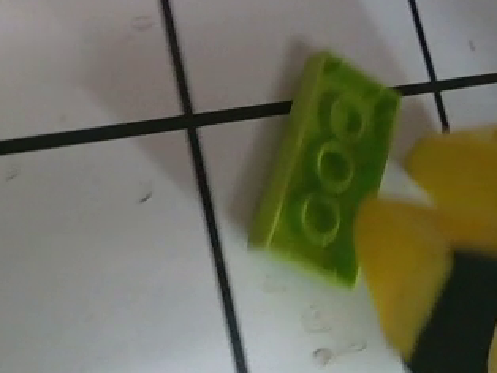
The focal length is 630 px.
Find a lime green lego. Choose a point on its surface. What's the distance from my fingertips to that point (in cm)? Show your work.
Where the fingertips would meet: pixel (183, 340), depth ≈ 9.4 cm
Lime green lego: pixel (333, 152), depth ≈ 18.3 cm
Ahead = object depth − fingertip depth = 18.3 − 9.4 = 8.9 cm
Right of the fingertips ≈ 4.5 cm
Down from the fingertips ≈ -2.3 cm
Distance = √(ahead² + right² + down²) = √(8.9² + 4.5² + (-2.3)²) = 10.2 cm
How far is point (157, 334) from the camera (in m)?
0.162
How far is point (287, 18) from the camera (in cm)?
20.2
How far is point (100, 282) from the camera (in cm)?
15.9
